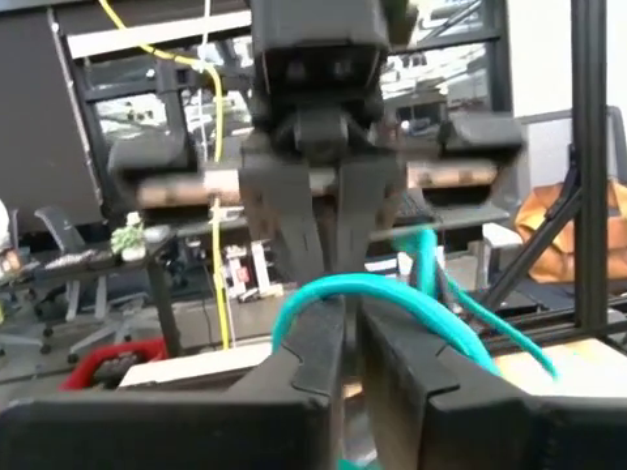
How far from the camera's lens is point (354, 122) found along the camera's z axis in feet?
0.637

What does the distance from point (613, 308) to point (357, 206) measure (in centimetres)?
71.2

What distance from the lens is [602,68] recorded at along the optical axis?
555 mm

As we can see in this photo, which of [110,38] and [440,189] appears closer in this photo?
[440,189]

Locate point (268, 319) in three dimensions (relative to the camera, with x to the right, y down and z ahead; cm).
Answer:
(-31.1, 57.8, 289.2)

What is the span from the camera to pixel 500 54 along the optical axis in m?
3.539

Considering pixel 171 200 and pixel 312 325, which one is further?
pixel 171 200

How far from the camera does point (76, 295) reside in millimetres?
2508

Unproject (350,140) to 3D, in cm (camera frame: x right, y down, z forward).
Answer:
(1.7, -4.3, 19.2)

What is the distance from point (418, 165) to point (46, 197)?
3.464m

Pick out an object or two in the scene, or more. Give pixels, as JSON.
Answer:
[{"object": "teal cord", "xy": [335, 283]}]

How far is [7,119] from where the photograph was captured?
2919mm

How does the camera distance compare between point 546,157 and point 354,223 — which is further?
point 546,157

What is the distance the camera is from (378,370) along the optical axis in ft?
0.271

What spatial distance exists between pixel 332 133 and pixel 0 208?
342.5 cm

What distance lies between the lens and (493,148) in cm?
18.9

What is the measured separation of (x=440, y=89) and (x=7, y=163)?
335.6 centimetres

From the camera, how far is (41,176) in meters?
3.003
